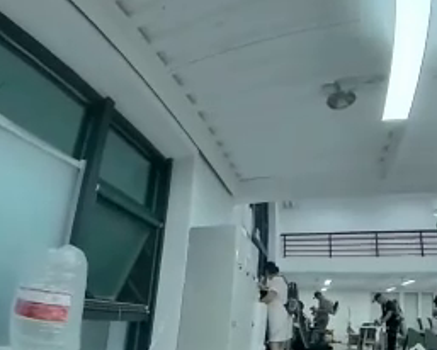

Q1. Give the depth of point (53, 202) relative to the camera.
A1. 1.30m.

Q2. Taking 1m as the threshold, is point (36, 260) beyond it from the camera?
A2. Nope.

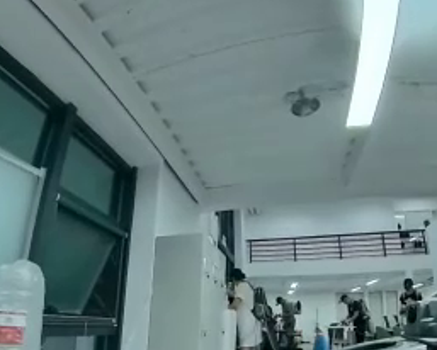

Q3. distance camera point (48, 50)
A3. 1.31m.

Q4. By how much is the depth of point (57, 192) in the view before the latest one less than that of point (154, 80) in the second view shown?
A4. 0.64m.

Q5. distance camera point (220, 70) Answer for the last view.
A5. 1.96m.

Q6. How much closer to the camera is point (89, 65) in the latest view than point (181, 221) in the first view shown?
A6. 0.69m.

